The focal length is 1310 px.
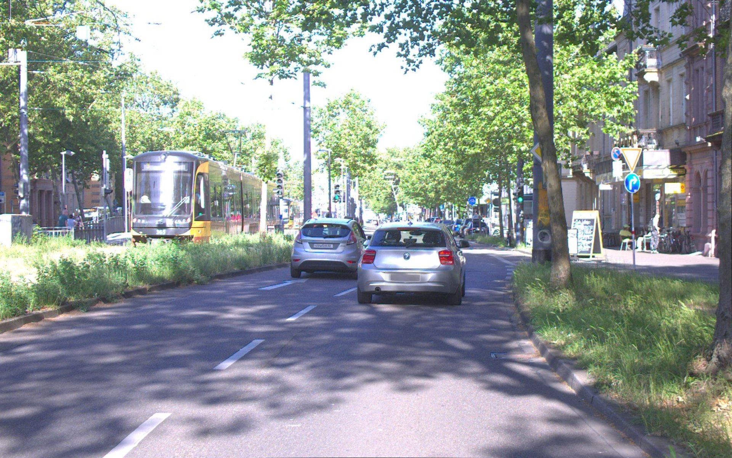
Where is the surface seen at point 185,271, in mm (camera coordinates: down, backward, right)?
(937, -26072, -3561)

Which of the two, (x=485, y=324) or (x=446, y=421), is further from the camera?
(x=485, y=324)

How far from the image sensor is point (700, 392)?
990cm

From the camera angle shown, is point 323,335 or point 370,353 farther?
point 323,335

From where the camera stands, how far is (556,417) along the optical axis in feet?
33.0

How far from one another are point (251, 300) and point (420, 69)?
249 inches

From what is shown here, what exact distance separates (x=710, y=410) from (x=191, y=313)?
11810 millimetres

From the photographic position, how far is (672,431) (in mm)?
8577

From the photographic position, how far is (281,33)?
133 feet

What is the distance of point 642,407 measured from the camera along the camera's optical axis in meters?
9.81

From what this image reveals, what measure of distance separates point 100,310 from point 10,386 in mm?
8102

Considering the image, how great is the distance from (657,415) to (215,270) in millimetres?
19756

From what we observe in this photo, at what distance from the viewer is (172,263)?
2594cm

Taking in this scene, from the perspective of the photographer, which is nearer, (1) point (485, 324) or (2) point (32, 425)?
(2) point (32, 425)

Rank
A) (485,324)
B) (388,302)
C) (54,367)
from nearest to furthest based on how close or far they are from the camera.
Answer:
1. (54,367)
2. (485,324)
3. (388,302)

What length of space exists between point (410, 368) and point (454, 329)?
14.6ft

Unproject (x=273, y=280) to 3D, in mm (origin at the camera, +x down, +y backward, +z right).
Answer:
(1262, -29633, -2030)

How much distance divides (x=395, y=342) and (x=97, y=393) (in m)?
5.36

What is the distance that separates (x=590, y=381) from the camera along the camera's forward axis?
11.2 meters

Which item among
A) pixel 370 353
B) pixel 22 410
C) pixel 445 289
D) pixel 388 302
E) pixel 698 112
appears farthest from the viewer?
pixel 698 112

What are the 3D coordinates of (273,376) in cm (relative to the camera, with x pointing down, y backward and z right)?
(145, -1255, -87)

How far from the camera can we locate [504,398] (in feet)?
36.4

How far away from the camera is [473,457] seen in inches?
329
